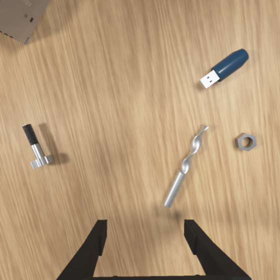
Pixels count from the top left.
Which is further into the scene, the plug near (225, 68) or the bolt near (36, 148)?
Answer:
bolt
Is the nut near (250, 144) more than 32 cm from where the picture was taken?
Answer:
no
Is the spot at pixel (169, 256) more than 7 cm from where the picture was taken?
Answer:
yes
